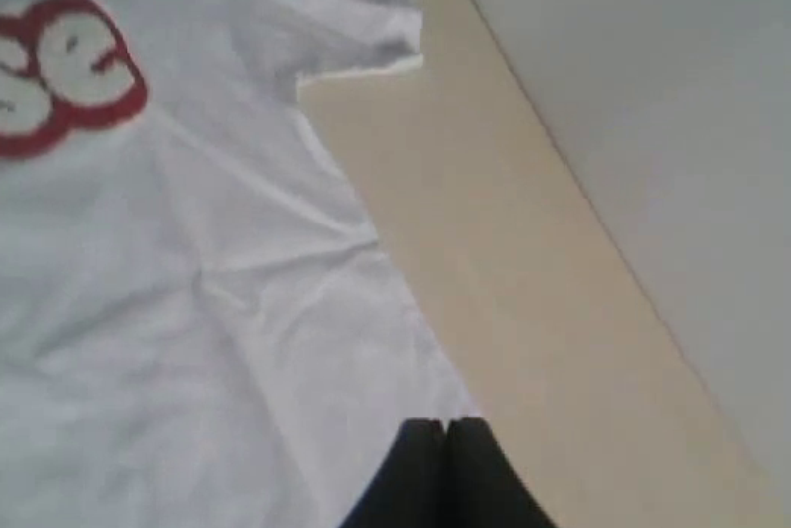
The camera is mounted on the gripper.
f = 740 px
You're trying to reach the red logo. Move left or right?
=> left
how far ahead of the gripper tips is the white T-shirt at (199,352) along its axis
[inches] Round it. Say it as you would aloud.
=> nine inches
To aim the TCP right at the red logo, is that up or down in the image?
=> up
how far away is the red logo from the camera in this shot
[inches] Round it. Say it as you would aloud.
=> thirteen inches
